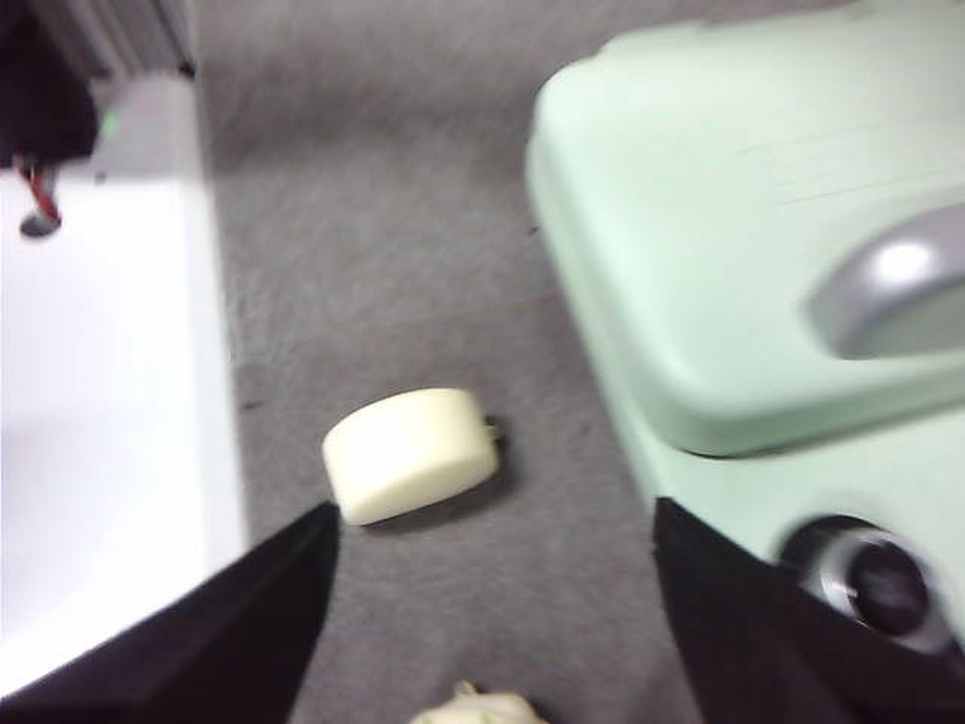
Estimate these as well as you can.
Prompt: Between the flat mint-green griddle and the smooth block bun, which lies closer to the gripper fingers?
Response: The smooth block bun.

